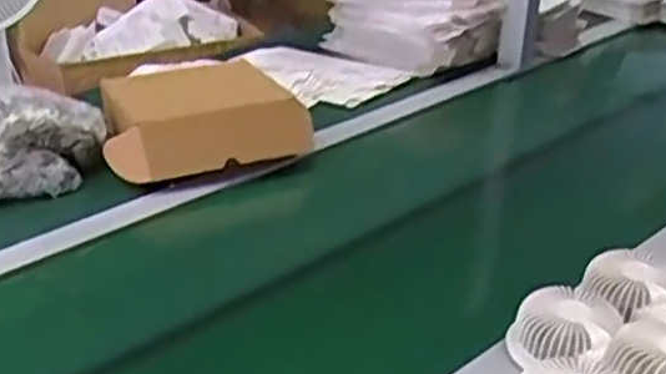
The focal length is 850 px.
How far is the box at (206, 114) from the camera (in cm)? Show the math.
Opposite edges: (102, 149), (312, 116)
Real size ≈ 26.0 cm
Size in pixels = √((312 − 102)² + (149 − 116)²) = 213 px
Depth = focal length × real size ÷ size in pixels = 850 × 26.0 ÷ 213 = 103.8 cm
